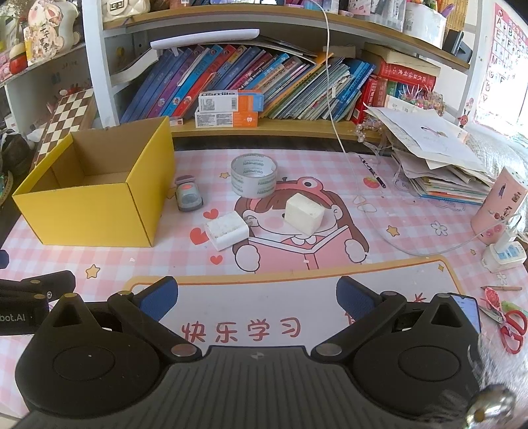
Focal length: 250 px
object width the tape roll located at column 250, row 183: 0.077 metres
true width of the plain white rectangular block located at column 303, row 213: 0.059 metres
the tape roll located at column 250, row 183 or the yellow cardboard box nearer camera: the yellow cardboard box
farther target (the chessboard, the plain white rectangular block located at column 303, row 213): the chessboard
